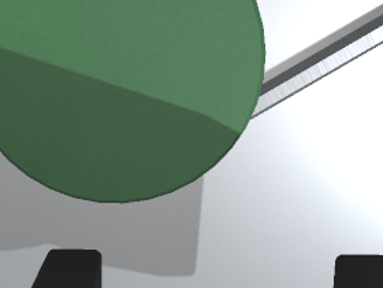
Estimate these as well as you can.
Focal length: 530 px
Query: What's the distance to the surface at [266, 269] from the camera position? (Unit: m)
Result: 0.124 m
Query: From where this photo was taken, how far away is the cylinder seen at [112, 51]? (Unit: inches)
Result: 2.9 in
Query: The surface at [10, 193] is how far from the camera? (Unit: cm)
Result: 11.3 cm
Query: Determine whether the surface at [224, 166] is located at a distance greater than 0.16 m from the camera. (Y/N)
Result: N
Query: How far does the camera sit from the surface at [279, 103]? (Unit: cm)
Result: 11.3 cm
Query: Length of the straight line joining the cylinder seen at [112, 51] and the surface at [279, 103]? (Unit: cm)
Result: 5.0 cm
